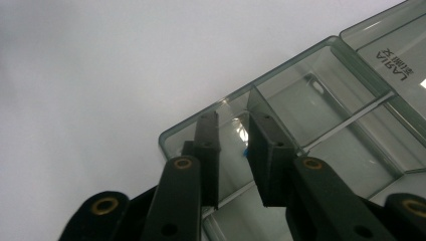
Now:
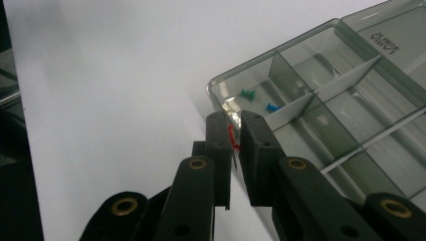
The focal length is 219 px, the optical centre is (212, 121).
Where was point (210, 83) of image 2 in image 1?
[162, 137]
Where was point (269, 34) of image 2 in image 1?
[249, 47]
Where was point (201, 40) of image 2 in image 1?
[162, 56]
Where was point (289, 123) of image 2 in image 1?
hidden
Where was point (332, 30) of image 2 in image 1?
[328, 49]
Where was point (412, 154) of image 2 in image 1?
out of view
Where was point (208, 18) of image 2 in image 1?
[172, 25]
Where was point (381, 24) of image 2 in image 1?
[389, 36]
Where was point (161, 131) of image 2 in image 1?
[109, 184]
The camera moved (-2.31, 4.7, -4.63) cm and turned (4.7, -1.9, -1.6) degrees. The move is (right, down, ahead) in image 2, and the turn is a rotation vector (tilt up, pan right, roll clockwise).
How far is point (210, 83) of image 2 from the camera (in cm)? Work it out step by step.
In image 1: (162, 137)
Lens distortion: small
With the camera's turn undone = (162, 137) rotated by (-4.7, 1.9, 1.6) degrees = (168, 154)
Parallax in y = 154 - 83 = 71 px
Pixels from centre = 154 - 121 = 33 px
Depth = (focal length × move down - pixels from centre × move ahead) / parallax = (219 × 4.7 - 33 × (-4.63)) / 71 = (1029.3 - (-152.79)) / 71 = 1182.09 / 71 = 16.6 cm
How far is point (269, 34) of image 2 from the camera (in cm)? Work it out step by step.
In image 1: (249, 47)
Lens distortion: small
With the camera's turn undone = (249, 47) rotated by (-4.7, 1.9, 1.6) degrees = (257, 67)
Parallax in y = 67 - 34 = 33 px
Pixels from centre = 67 - 121 = -54 px
Depth = (focal length × move down - pixels from centre × move ahead) / parallax = (219 × 4.7 - (-54) × (-4.63)) / 33 = (1029.3 - 250.02) / 33 = 779.28 / 33 = 23.6 cm
